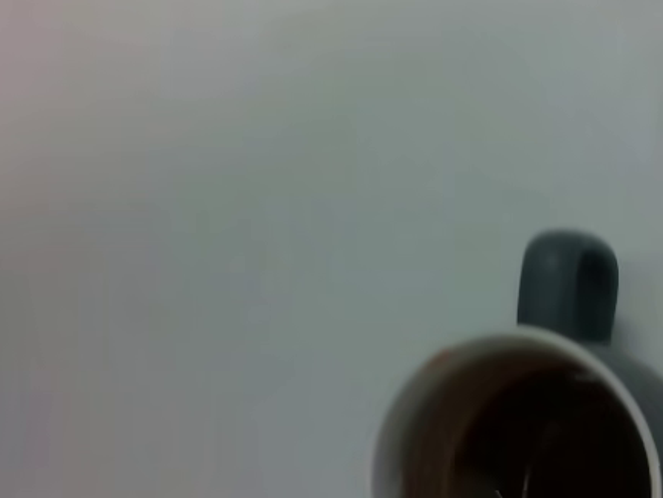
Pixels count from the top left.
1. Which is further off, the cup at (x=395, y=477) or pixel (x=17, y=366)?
Pixel (x=17, y=366).
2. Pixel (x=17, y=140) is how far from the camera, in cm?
About 49.0 cm.
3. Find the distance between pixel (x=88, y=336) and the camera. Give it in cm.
About 43.3 cm.
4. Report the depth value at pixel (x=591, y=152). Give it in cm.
About 34.4 cm.
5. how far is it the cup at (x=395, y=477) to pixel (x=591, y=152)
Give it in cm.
About 14.7 cm.
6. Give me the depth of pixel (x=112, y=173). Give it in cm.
About 45.3 cm.
